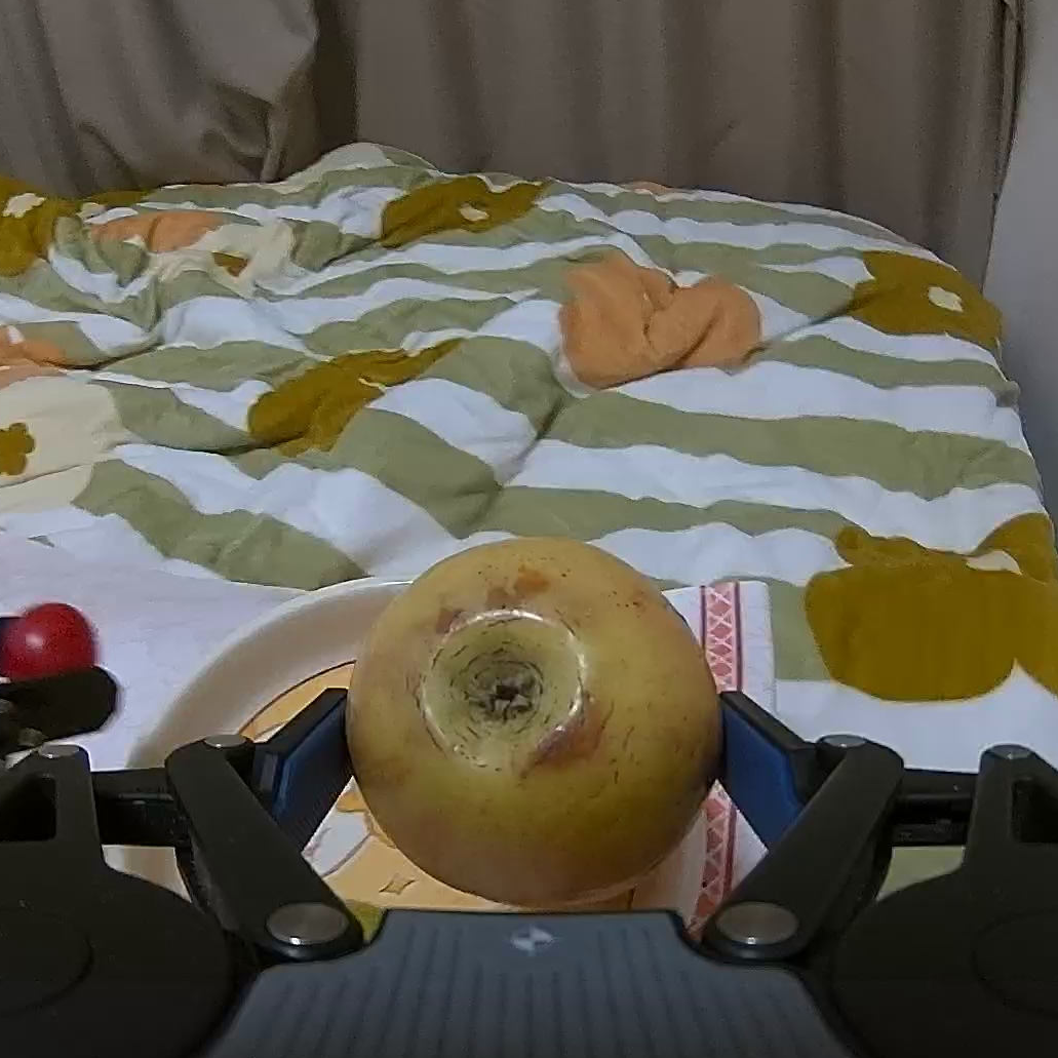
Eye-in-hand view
**What's the depth to the striped quilt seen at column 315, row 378? No need to be exact.**
75 centimetres.

**How wide is the big yellow fruit, so I know how far to open the claw? No need to be exact.**
6 centimetres.

**Where along the depth axis is the big yellow fruit, counting from the camera? No need to be exact.**
11 centimetres.

